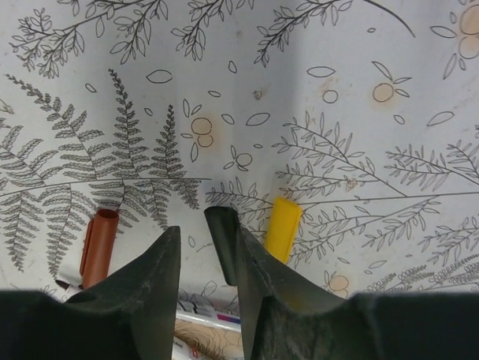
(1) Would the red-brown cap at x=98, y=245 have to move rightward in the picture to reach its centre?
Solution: Yes.
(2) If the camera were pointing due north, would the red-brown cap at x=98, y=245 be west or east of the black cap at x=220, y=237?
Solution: West.
